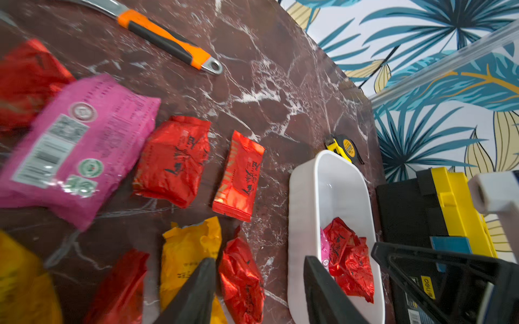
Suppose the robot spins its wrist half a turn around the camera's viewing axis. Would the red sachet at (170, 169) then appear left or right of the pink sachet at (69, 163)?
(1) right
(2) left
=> 2
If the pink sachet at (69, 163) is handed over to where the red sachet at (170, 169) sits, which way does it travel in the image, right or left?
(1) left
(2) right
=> 2
